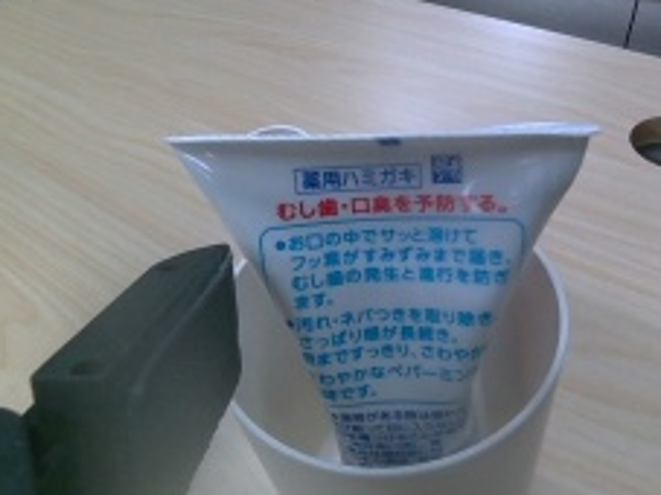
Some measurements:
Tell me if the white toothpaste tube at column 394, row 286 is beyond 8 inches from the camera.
No.

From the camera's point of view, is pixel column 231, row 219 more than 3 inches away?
Yes.

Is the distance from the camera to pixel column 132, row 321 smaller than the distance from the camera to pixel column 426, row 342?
Yes.

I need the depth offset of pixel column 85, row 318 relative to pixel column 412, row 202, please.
7.4 inches.

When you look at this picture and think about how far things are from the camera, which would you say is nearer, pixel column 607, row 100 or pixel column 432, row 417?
Pixel column 432, row 417.

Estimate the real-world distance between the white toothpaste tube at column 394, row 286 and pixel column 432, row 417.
1.0 inches.

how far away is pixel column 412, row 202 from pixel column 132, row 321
1.7 inches.

